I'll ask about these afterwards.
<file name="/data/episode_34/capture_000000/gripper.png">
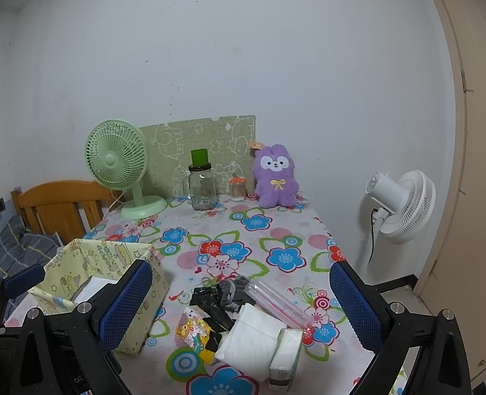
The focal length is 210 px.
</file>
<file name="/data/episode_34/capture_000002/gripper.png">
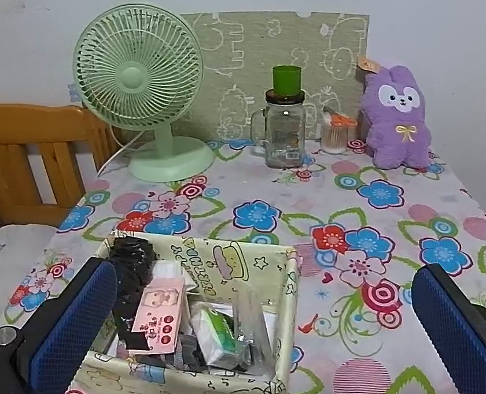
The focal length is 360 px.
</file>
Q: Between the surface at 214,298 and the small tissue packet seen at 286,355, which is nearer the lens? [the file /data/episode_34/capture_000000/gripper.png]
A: small tissue packet seen at 286,355
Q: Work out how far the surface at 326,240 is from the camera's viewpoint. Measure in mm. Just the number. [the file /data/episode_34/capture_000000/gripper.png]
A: 468
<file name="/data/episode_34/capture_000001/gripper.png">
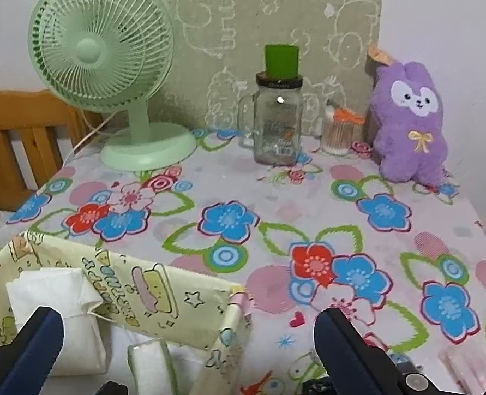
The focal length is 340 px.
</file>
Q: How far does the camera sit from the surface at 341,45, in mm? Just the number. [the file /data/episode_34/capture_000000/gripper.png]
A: 594
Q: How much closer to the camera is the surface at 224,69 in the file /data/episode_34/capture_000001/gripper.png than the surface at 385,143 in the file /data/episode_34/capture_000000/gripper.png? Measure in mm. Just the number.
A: 117
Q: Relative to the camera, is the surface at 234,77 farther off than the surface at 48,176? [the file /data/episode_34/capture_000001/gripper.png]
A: No
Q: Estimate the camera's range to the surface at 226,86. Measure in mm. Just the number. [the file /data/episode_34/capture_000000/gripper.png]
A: 668
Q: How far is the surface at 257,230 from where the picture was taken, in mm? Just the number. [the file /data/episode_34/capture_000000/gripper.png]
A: 531
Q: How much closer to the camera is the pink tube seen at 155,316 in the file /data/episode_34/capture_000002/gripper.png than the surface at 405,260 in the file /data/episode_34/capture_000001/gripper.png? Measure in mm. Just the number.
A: 69
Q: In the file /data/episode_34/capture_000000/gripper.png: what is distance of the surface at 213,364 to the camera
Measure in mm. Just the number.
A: 209
